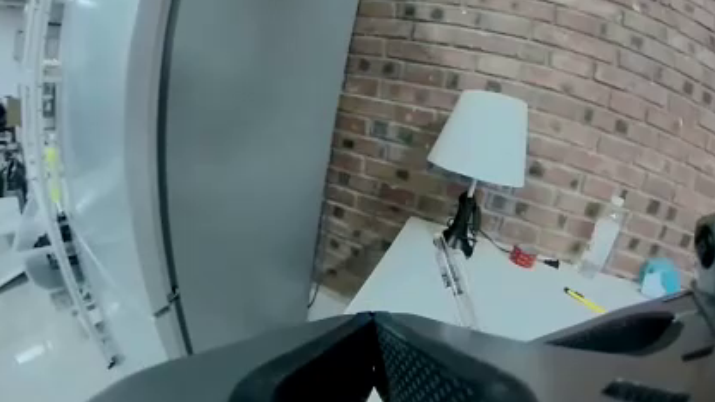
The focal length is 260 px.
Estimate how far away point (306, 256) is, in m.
0.805
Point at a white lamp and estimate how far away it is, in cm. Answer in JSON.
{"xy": [485, 138], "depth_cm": 47.0}
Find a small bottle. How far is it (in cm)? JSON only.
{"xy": [607, 227], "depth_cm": 51.5}
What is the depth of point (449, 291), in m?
0.443
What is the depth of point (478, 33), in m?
0.598
